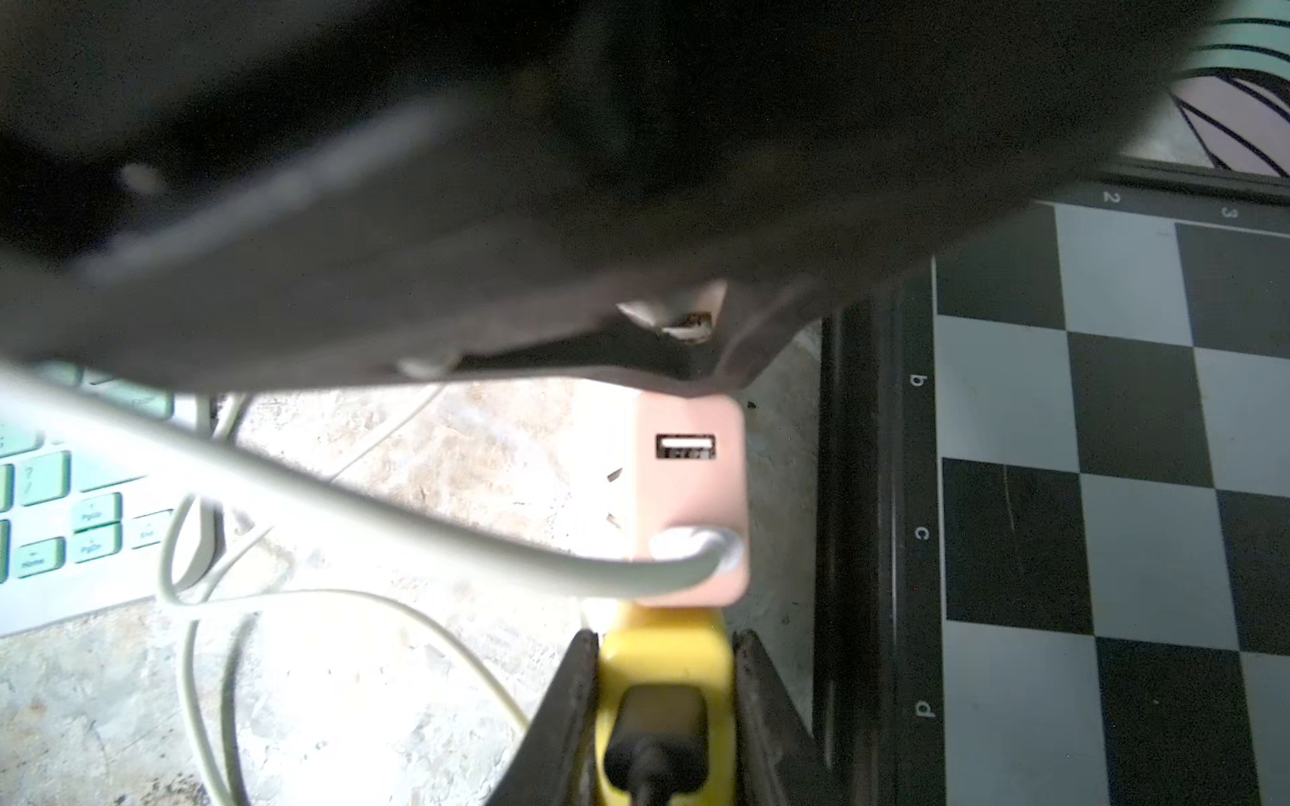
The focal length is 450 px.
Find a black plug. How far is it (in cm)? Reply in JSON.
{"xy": [656, 753], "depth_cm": 6.1}
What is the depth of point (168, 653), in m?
0.143
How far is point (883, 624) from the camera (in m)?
0.117
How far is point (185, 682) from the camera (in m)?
0.142
